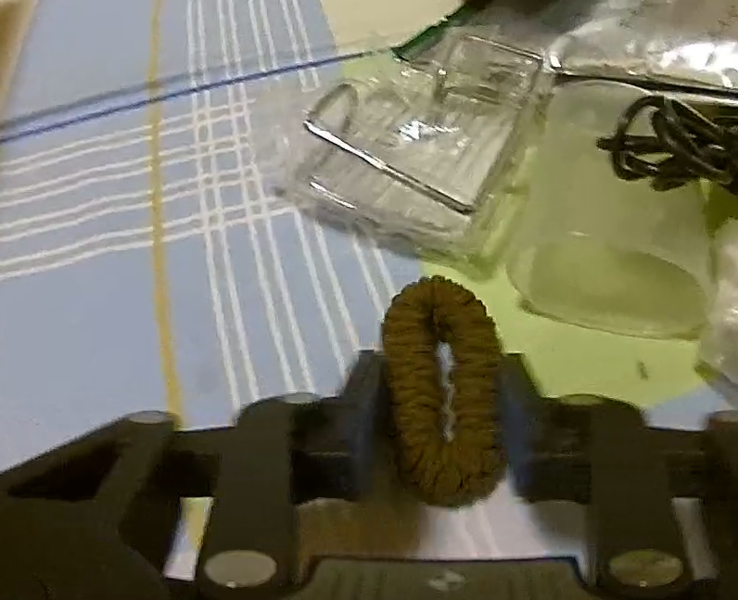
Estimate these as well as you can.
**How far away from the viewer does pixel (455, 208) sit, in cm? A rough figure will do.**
Around 19 centimeters.

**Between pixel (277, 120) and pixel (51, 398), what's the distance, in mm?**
Approximately 125 millimeters.

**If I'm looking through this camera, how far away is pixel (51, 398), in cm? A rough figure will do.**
Estimated at 18 centimeters.

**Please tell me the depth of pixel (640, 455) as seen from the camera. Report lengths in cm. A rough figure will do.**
Pixel (640, 455) sits about 9 centimeters away.

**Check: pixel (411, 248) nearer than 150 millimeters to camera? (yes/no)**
no

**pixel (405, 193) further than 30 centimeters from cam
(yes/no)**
no

